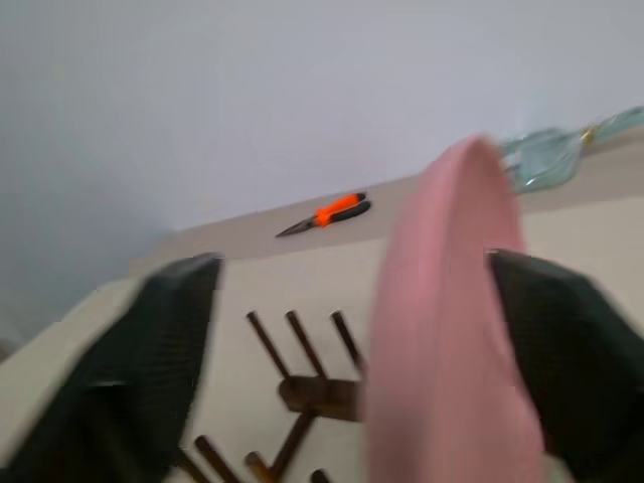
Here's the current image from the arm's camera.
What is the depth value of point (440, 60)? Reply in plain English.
545 millimeters.
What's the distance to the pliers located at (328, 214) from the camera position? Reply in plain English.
Depth: 621 millimeters.
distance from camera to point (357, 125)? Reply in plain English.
I'd estimate 636 millimeters.
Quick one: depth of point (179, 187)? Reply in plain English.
About 825 millimeters.
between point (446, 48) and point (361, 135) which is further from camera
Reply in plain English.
Point (361, 135) is further away.
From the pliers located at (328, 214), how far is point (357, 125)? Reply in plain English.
I get 153 millimeters.
